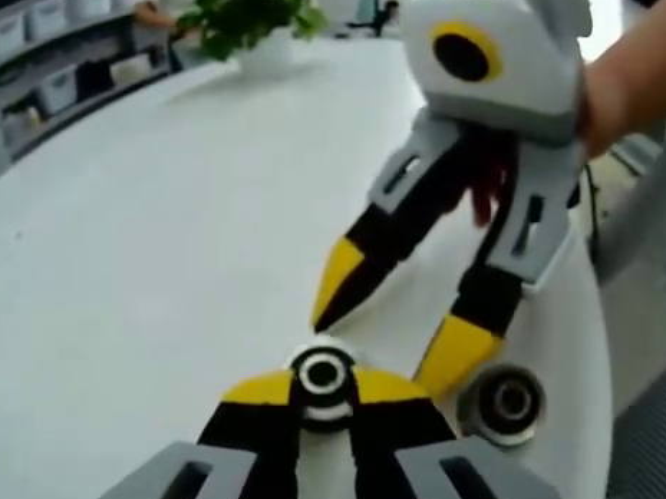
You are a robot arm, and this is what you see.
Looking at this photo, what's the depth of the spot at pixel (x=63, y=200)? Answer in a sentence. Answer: The camera is 28.9 centimeters from the spot at pixel (x=63, y=200).
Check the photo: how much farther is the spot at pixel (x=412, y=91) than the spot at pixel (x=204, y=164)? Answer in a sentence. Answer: That's about 18.6 centimeters.
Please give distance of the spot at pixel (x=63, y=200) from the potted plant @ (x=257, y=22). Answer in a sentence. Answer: My estimate is 52.5 centimeters.
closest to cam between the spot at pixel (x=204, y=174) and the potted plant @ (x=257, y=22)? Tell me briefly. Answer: Closer: the spot at pixel (x=204, y=174)
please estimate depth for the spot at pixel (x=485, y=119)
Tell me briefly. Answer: 11.1 centimeters or so.
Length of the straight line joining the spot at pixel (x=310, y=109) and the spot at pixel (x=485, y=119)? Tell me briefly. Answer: Approximately 36.7 centimeters.
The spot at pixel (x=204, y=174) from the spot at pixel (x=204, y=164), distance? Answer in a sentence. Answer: It's about 2.5 centimeters.
